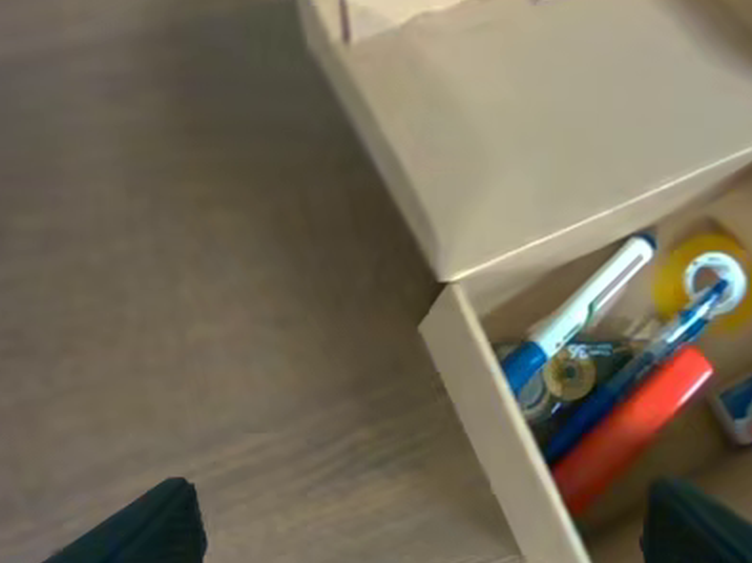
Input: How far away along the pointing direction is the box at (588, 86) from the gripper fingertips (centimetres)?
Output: About 21.9 cm.
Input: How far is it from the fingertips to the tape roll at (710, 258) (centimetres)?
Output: It measures 29.7 cm.
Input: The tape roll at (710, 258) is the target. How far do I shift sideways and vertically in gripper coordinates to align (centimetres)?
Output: It's 15.6 cm to the right and 6.3 cm down.
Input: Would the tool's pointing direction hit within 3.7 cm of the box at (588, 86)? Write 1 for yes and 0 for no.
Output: 0
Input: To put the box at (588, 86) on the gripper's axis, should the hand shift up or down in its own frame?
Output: In gripper coordinates, the vertical direction toward the box at (588, 86) is up.
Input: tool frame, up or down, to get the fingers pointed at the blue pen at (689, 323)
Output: In the tool frame, pointing straight at the blue pen at (689, 323) requires the gripper to move down.
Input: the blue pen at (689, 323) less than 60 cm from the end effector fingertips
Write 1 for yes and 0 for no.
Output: 1
